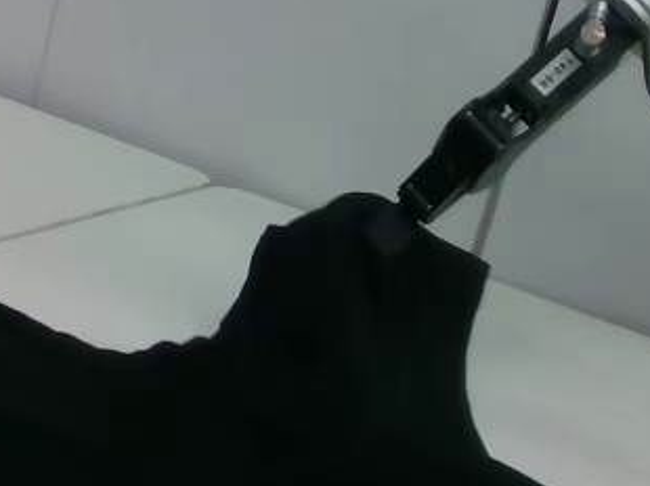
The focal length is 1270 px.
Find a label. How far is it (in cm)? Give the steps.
Location: (565, 65)
Edge pixels: (537, 90), (574, 56)
Size in the image = sqrt((574 - 537)^2 + (90 - 56)^2) = 50 px
Real size ≈ 2.2 cm
Distance = focal length * real size / size in the image = 1270 * 2.2 / 50 = 55.9 cm
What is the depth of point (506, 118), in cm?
56.2
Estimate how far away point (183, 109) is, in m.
0.976
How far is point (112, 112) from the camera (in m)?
0.999
